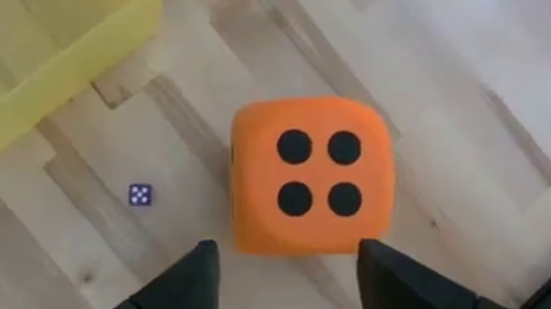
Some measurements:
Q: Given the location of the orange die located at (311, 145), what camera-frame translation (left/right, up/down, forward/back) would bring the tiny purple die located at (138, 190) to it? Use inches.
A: Right: 3.9 inches, then up: 0.9 inches, then back: 2.4 inches
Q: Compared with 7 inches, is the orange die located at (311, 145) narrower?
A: Yep
